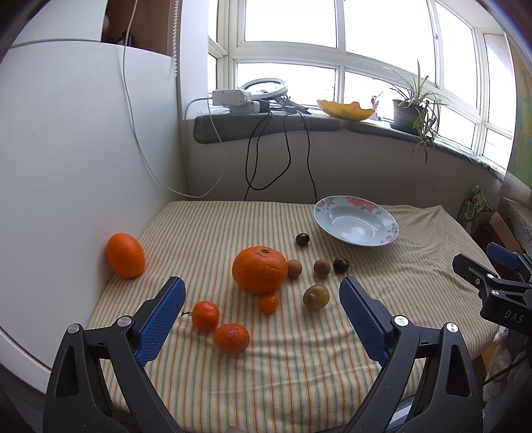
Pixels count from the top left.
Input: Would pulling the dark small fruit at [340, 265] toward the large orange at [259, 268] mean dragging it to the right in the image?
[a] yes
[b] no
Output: [b]
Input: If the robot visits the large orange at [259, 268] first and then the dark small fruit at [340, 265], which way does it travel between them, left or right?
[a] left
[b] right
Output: [b]
